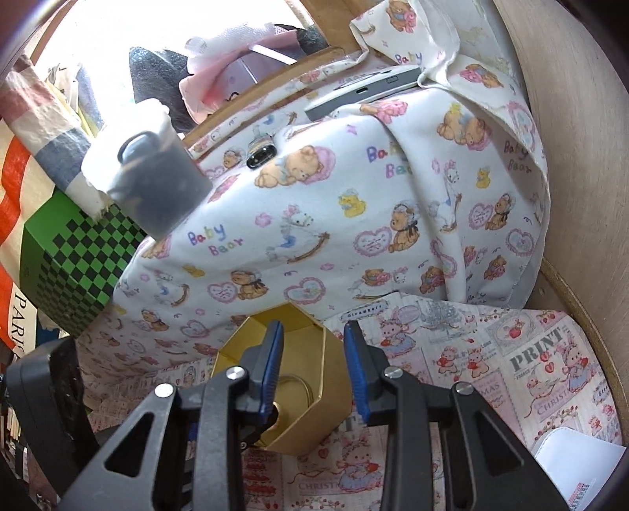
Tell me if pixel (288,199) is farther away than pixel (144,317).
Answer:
no
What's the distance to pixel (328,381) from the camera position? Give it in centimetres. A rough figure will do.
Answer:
Pixel (328,381) is at a depth of 13 centimetres.
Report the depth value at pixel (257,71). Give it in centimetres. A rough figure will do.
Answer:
Measured from the camera, pixel (257,71) is 24 centimetres away.
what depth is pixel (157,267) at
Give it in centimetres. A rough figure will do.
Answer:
Pixel (157,267) lies at roughly 17 centimetres from the camera.
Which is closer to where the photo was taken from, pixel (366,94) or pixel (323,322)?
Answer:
In this photo, of pixel (366,94) and pixel (323,322), the one closer to the camera is pixel (366,94).
